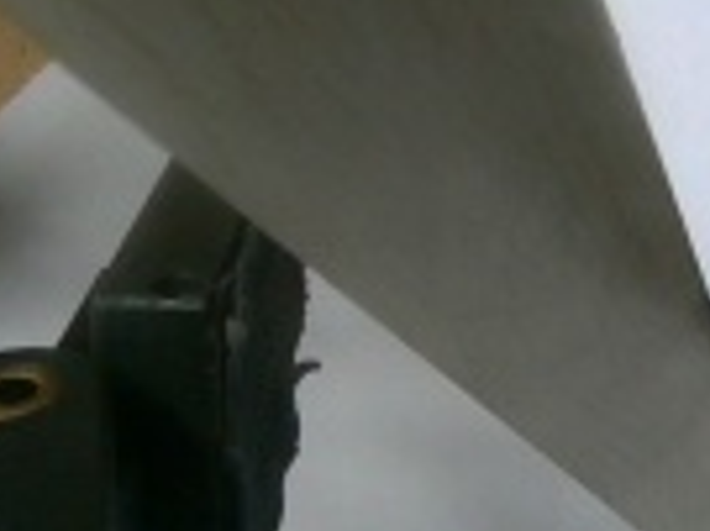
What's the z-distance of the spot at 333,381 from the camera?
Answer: around 23.1 centimeters
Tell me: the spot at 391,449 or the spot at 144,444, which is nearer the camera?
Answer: the spot at 144,444
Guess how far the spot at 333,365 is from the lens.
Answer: around 23.3 centimeters
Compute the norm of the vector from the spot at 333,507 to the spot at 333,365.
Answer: around 2.9 centimeters
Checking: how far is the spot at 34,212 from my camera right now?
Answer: around 25.8 centimeters
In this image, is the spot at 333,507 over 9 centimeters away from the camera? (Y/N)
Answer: Y
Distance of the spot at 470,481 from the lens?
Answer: around 21.8 centimeters
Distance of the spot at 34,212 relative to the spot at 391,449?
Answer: around 9.8 centimeters
